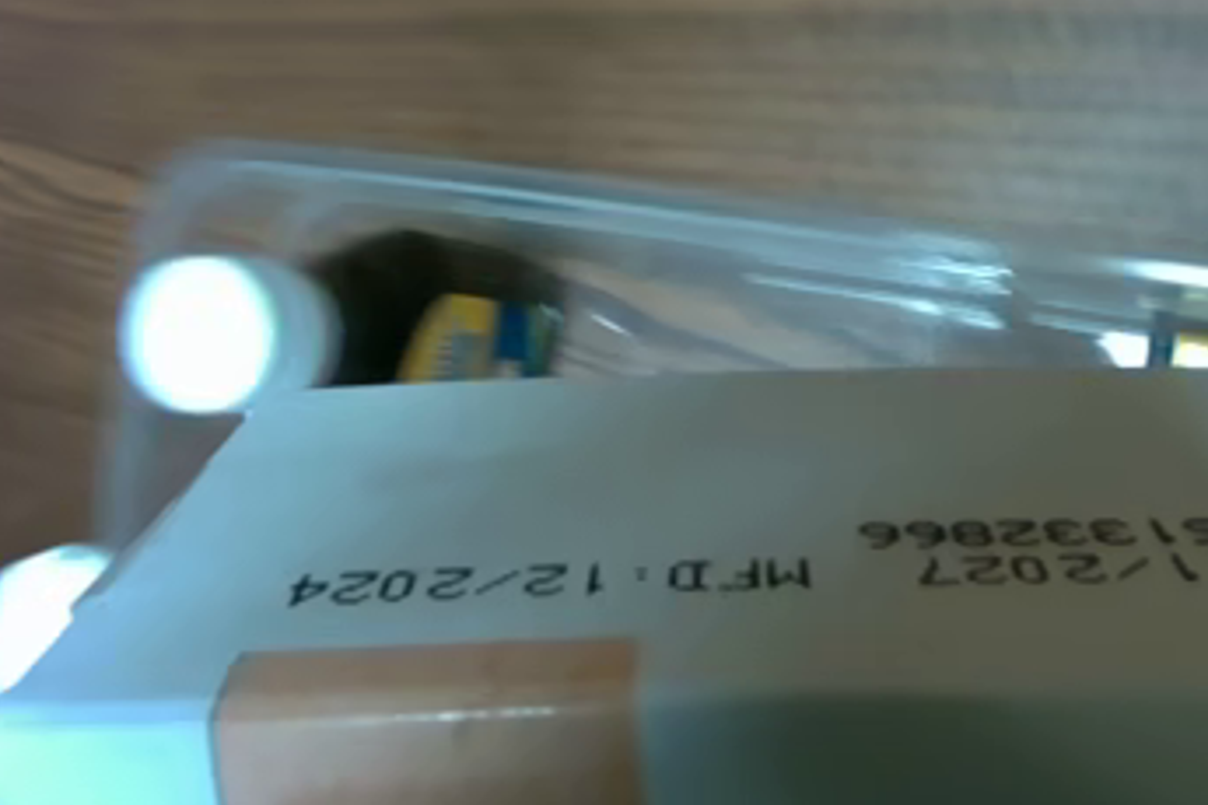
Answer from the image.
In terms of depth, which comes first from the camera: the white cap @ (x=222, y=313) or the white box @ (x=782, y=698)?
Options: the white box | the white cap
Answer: the white box
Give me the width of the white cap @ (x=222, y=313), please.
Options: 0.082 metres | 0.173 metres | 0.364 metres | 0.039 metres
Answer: 0.039 metres
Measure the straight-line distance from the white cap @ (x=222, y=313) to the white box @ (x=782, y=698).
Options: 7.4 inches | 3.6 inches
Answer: 7.4 inches
